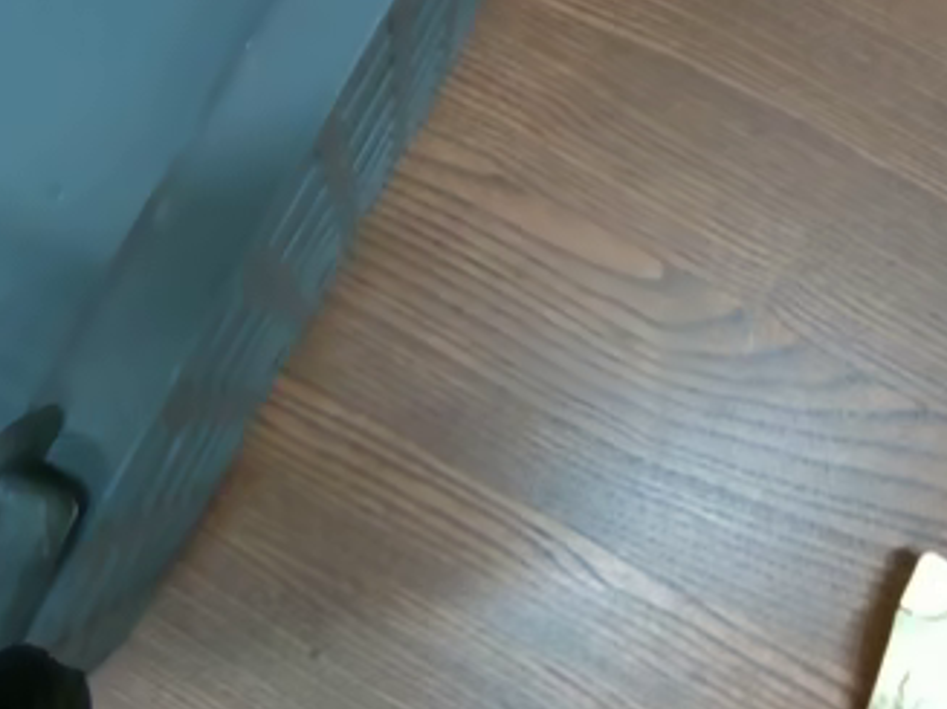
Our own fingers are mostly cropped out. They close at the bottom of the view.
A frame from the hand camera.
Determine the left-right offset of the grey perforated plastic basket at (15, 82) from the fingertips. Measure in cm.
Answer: left by 21.9
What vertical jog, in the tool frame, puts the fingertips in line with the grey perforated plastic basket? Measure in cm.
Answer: up by 0.7
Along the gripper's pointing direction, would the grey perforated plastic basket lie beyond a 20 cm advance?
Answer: yes
